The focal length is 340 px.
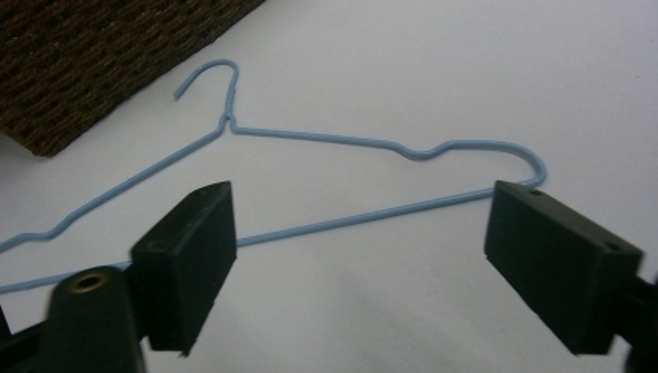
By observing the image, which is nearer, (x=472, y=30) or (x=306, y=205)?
(x=306, y=205)

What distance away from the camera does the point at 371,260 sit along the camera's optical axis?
188 mm

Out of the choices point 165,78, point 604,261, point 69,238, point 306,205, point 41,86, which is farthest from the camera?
point 165,78

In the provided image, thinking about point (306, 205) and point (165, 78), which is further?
point (165, 78)

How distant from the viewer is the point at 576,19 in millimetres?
257

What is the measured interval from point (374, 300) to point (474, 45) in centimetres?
21.2

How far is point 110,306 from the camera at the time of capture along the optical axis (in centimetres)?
5.6

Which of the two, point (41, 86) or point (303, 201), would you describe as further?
point (41, 86)

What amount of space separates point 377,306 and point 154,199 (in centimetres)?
17.7

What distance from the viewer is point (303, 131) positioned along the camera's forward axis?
25.3cm

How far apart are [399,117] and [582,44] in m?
0.143

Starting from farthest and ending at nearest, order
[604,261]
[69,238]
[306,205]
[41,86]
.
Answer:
1. [41,86]
2. [69,238]
3. [306,205]
4. [604,261]

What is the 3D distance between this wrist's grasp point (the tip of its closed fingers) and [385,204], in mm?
96

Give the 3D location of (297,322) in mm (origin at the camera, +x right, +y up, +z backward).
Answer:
(-16, -72, -178)

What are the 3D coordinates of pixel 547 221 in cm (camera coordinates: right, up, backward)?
(5.0, -0.8, -7.7)

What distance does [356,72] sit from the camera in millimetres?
276

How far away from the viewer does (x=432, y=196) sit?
202mm

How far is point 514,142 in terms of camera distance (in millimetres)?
210

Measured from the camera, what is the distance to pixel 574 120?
20.9cm

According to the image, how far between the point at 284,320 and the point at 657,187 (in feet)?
0.685

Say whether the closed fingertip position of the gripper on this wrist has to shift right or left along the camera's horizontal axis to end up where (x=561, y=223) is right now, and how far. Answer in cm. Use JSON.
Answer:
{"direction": "right", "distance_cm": 4.3}

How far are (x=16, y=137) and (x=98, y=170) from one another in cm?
6.9

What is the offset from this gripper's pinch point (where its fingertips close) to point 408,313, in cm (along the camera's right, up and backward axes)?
(3.2, -5.7, -5.7)

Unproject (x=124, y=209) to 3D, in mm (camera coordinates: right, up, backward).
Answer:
(-150, -17, -247)

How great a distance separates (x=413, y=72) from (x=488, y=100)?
2.39 inches

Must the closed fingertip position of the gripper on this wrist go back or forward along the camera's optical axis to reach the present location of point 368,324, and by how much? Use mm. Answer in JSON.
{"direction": "forward", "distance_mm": 58}

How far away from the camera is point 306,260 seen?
0.196 meters
